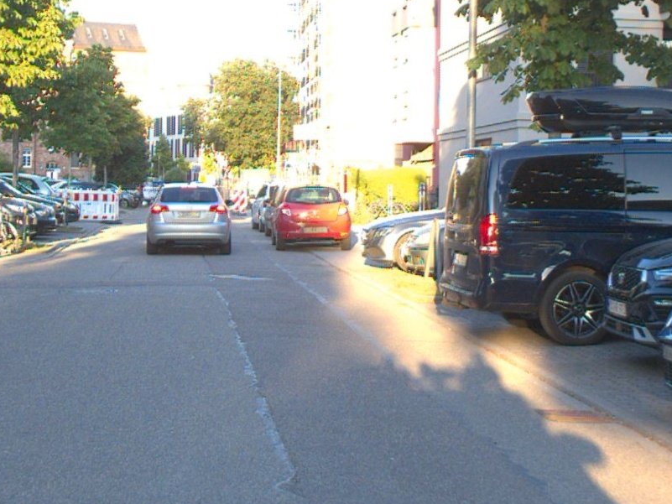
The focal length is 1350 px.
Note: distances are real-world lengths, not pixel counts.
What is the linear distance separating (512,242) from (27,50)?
17.2m

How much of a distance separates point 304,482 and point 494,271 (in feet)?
20.2

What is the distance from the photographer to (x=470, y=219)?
44.9 feet

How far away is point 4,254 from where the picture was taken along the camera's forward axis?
2662 cm

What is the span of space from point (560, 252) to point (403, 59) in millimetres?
59101

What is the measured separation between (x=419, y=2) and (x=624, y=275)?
62720 mm

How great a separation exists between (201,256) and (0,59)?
5702 mm

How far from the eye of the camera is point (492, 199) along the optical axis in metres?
13.1

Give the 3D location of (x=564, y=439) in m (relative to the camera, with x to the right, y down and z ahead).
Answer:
(1.43, 1.11, 8.60)

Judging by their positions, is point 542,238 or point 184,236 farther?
point 184,236

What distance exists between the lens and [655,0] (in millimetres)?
17830

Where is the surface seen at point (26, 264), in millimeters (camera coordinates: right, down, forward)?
(-5897, 232, 25724)

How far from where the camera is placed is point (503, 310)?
43.2 ft

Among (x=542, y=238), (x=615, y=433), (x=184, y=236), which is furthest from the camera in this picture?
(x=184, y=236)

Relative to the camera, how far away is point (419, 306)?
1786 centimetres

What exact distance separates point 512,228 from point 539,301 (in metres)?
0.72

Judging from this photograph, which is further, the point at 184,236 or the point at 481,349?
the point at 184,236

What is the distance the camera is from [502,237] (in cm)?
1303

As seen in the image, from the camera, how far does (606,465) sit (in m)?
7.91

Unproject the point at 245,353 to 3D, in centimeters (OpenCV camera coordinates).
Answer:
(-82, 87, 1232)

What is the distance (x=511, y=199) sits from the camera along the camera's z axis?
13.1m

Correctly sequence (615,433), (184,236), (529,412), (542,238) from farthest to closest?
(184,236), (542,238), (529,412), (615,433)
